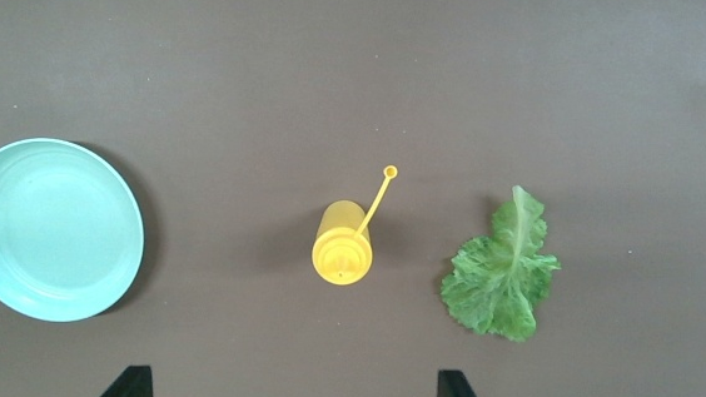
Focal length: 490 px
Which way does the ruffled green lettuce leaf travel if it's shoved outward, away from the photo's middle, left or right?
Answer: Right
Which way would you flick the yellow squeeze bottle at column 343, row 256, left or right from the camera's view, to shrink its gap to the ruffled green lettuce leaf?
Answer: Right
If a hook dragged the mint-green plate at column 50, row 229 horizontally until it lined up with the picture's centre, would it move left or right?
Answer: Right
